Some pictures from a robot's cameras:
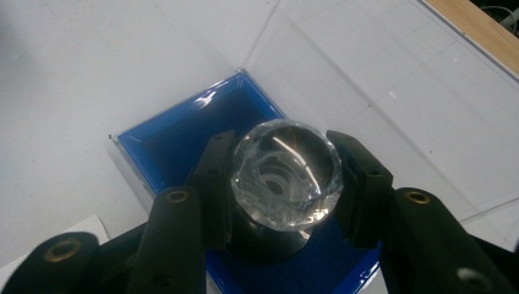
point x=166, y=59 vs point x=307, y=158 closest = Point x=307, y=158
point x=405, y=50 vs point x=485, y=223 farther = Point x=405, y=50
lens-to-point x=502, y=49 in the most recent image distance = 11.1 inches
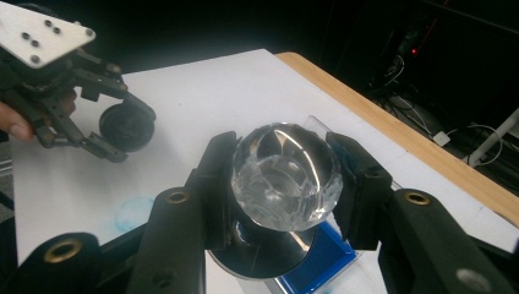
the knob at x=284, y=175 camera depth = 3.4 inches
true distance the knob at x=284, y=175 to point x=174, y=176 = 10.8 inches
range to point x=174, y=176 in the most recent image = 13.1 inches
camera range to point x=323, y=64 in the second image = 59.4 inches
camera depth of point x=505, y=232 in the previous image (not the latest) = 6.7 inches
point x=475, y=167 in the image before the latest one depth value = 7.4 inches
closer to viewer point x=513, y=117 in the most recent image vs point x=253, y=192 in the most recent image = Point x=253, y=192 in the most recent image
